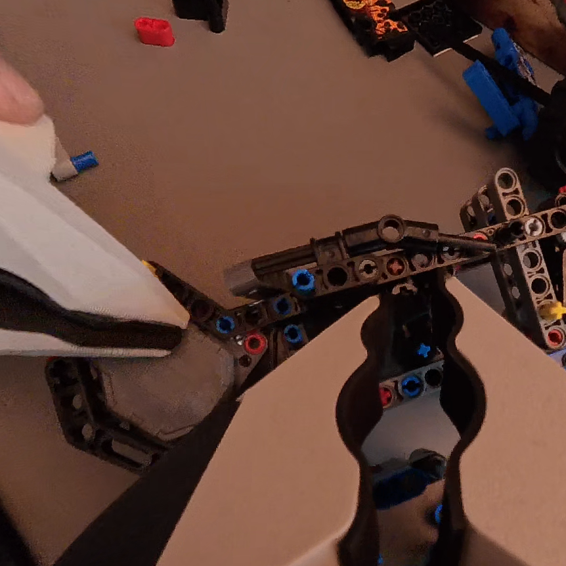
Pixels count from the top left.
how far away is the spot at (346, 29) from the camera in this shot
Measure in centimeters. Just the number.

27.4

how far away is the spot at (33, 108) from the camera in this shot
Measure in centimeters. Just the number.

16.3

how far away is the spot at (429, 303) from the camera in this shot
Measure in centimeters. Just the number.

13.9

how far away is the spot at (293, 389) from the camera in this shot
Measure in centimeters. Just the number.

9.7

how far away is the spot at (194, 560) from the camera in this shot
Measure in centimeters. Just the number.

6.8

